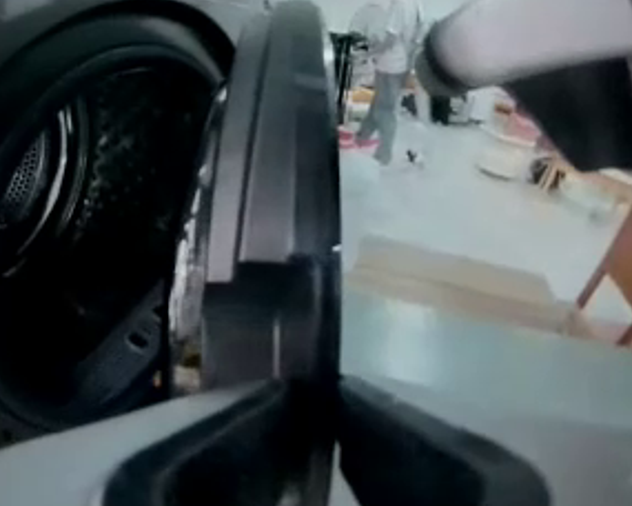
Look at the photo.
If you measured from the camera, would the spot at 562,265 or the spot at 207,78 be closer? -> the spot at 207,78
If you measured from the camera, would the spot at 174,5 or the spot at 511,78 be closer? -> the spot at 511,78
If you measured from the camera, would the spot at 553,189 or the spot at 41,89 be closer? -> the spot at 41,89
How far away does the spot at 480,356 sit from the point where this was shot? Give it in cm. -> 85.7 centimeters
